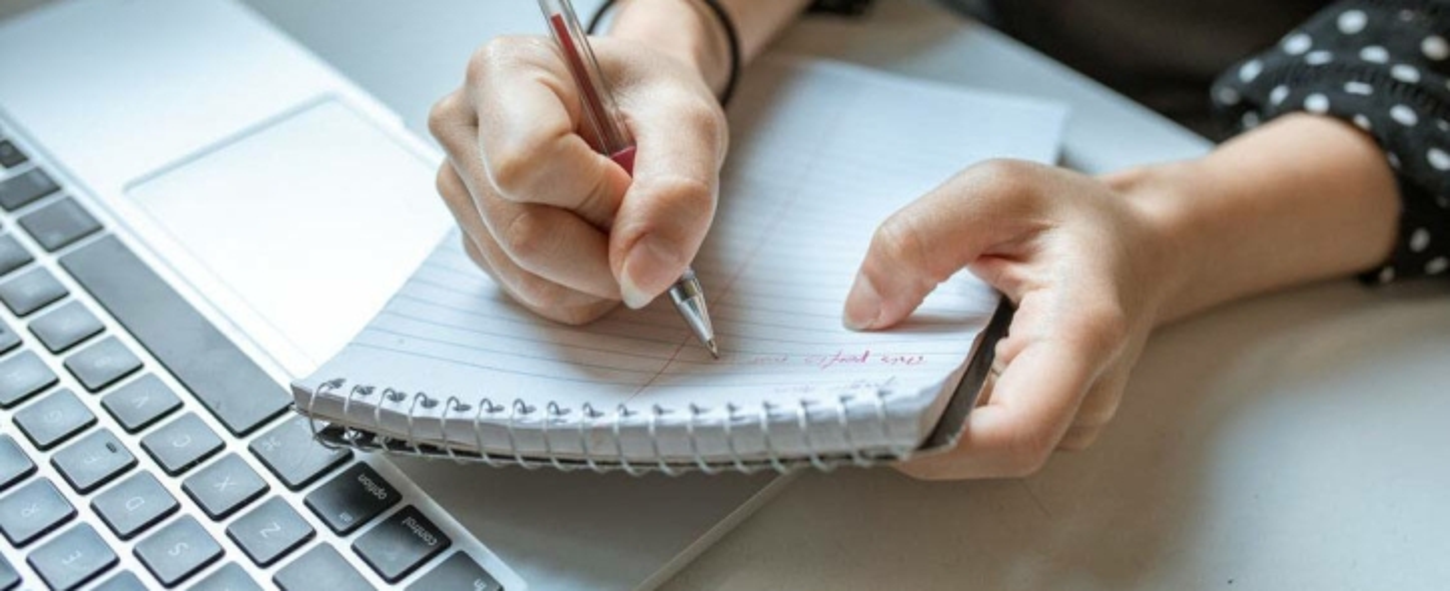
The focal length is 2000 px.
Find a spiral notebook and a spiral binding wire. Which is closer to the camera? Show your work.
Spiral notebook: at (756, 311), depth: about 56.3 cm
Spiral binding wire: at (615, 433), depth: about 49.8 cm
Compare the depths: 49.8 < 56.3
Closer: spiral binding wire
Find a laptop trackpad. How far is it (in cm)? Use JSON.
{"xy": [299, 225], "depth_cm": 62.0}
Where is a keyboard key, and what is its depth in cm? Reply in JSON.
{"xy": [179, 335], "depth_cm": 57.3}
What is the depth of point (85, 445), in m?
0.54
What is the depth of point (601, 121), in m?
0.56
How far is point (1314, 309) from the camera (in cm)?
62.0
